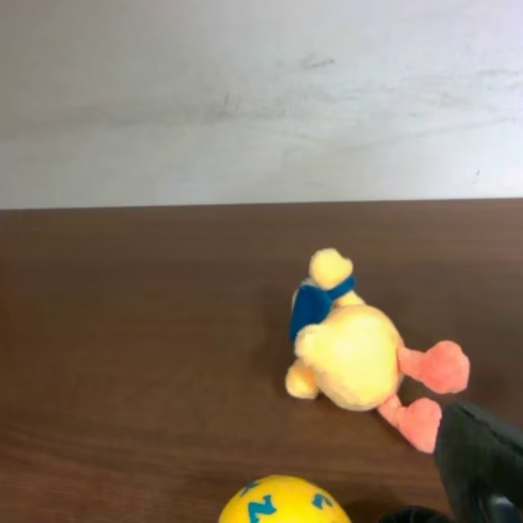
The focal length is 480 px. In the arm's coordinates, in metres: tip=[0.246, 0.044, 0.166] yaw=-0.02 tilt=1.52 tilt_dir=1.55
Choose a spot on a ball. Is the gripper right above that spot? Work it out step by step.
Ball: at (281, 500)
Where the gripper would land: below the image
Gap right in the image ≈ 0.015 m
Gap up in the image ≈ 0.058 m
Image right, in the arm's axes = (cos(yaw), sin(yaw)) = (cos(-0.02), sin(-0.02)) = (1.000, -0.020)
Image up, in the arm's axes = (-sin(yaw), cos(yaw)) = (0.020, 1.000)
Move = gap right × image right + gap up × image up = 0.015 × (1.000, -0.020) + 0.058 × (0.020, 1.000) = (0.016, 0.058) m
Goal = tip + move = (0.246, 0.044) + (0.016, 0.058) = (0.262, 0.102) m
Length of the move = √(0.016² + 0.058²) = 0.060 m
Lined up (within 0.02 m)? 0.060 ≥ 0.02, so no
